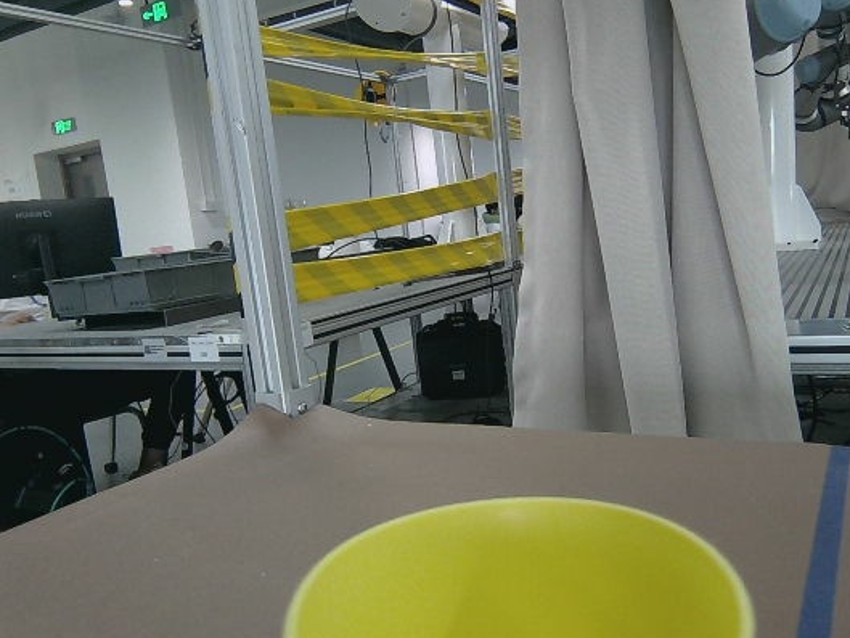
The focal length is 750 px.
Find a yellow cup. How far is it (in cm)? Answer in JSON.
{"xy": [529, 608], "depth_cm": 16.0}
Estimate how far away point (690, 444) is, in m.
0.441
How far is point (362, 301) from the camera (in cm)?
175.0
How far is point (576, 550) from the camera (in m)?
0.157
